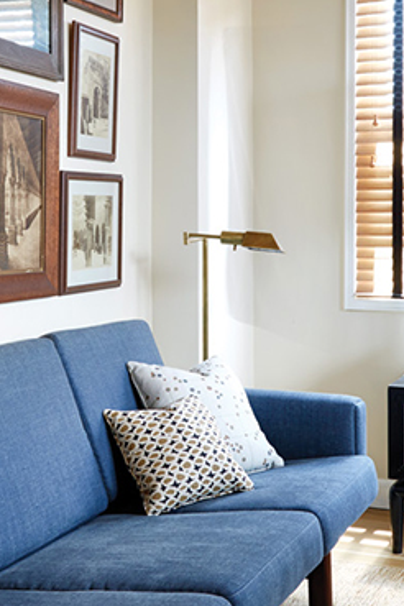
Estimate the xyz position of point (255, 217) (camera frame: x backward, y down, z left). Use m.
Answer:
(-4.92, -0.39, -0.24)

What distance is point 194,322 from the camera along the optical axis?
13.7ft

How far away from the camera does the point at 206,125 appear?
424cm

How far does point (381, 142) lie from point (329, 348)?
37.1 inches

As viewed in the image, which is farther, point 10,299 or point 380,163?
point 380,163

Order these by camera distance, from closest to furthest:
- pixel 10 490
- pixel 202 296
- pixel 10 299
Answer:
pixel 10 490
pixel 10 299
pixel 202 296

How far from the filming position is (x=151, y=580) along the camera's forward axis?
235 centimetres

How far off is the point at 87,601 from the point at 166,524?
2.05ft

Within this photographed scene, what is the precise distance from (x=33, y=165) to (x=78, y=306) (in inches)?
22.9

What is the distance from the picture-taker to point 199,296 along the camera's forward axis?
4197mm

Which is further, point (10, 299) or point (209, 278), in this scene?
point (209, 278)

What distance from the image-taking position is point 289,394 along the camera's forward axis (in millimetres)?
3644

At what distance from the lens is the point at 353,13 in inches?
185

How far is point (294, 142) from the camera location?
15.9 feet

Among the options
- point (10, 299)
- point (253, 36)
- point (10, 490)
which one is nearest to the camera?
point (10, 490)

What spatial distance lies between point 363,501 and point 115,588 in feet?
3.70

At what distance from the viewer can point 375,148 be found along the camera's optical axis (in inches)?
187

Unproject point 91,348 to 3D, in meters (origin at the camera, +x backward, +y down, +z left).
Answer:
(-3.24, 0.14, 0.34)

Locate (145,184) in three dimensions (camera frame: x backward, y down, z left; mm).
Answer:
(-4160, -466, 224)

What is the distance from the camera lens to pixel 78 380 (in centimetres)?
310

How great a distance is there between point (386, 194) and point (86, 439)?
2.23 metres

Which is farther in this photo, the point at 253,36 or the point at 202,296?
the point at 253,36

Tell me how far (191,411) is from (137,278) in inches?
41.9
